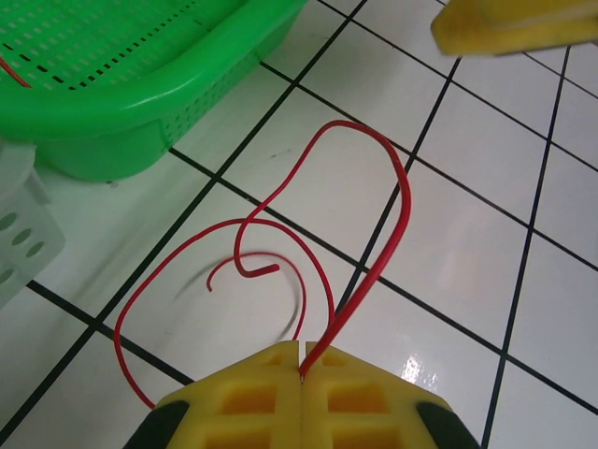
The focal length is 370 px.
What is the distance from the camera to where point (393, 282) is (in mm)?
220

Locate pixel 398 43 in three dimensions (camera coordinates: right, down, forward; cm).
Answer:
(8.7, -15.8, 31.7)

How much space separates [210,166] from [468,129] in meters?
0.207

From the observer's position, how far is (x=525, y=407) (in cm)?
20.7

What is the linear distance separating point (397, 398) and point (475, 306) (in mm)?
187

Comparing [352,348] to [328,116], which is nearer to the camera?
[352,348]

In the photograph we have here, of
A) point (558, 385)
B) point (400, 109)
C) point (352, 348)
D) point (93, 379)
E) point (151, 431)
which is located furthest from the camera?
point (400, 109)

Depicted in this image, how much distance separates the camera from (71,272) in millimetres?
177

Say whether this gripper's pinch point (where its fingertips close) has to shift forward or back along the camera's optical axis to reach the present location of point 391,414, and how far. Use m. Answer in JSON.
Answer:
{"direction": "back", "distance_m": 0.033}

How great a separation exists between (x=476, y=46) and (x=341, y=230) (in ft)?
0.383

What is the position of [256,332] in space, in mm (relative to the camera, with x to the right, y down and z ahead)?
(-21, 54, 188)

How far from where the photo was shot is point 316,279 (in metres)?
0.208

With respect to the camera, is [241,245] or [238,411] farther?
[241,245]

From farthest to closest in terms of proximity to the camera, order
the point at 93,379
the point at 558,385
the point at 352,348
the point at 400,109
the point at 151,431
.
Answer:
the point at 400,109
the point at 558,385
the point at 352,348
the point at 93,379
the point at 151,431

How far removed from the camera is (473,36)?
0.149m

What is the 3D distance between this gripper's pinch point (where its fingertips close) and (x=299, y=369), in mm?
19

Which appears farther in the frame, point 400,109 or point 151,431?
point 400,109

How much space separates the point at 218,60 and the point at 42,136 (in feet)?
0.199

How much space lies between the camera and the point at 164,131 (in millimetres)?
175

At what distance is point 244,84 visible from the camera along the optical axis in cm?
25.4

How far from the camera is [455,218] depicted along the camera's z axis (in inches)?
9.91

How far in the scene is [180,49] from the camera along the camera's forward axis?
0.814 feet

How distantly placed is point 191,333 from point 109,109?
112mm

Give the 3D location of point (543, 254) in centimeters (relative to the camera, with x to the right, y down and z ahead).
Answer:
(17.3, 2.0, 25.8)

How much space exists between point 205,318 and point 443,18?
17.2cm

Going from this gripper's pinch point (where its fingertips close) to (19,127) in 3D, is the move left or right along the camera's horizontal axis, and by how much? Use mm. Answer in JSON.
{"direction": "left", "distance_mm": 80}

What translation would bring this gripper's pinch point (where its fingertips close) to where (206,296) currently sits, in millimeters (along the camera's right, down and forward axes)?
(-48, 2, 95)
